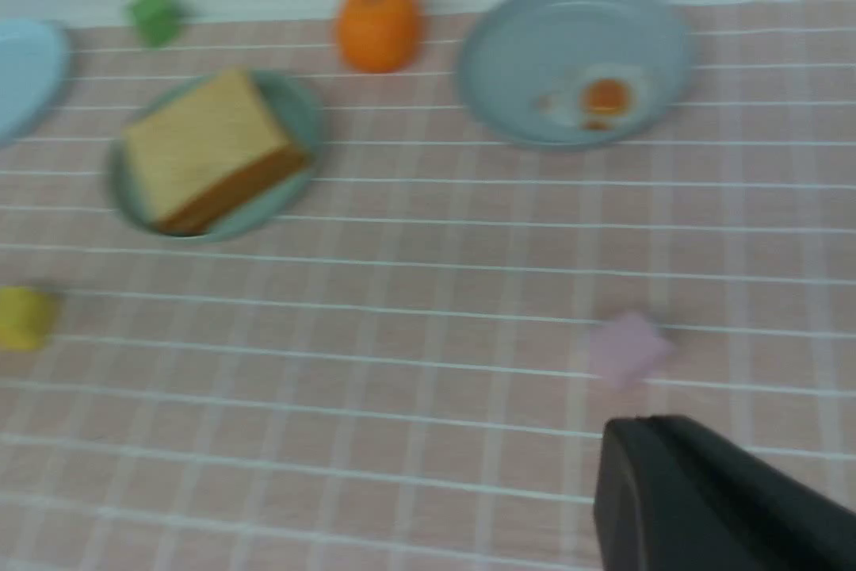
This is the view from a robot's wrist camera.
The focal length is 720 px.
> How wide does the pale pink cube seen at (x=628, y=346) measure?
4.7 cm
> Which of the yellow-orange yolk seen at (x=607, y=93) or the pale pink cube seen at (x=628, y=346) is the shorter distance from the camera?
the pale pink cube
